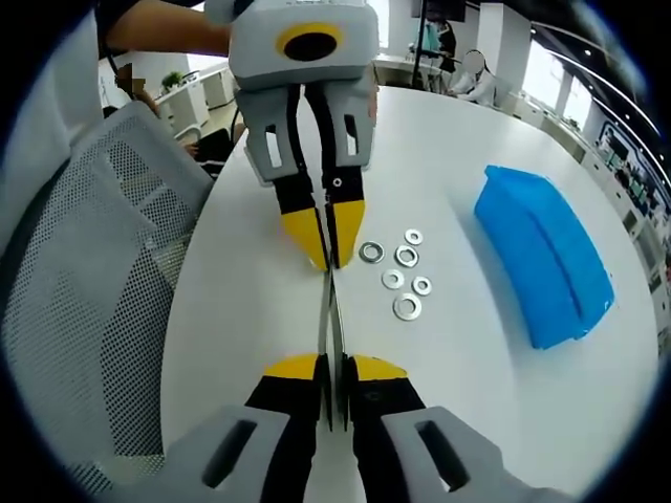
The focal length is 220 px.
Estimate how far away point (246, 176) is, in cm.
23.0
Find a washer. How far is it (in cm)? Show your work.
Position in the image: (413, 314)
Opposite edges: (407, 293), (407, 320)
Apparent span = 320 - 293 = 27 px
Actual span ≈ 1.8 cm
Depth = focal length · actual span / apparent span = 220 · 1.8 / 27 = 14.7 cm
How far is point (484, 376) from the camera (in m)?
0.11
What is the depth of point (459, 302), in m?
0.14
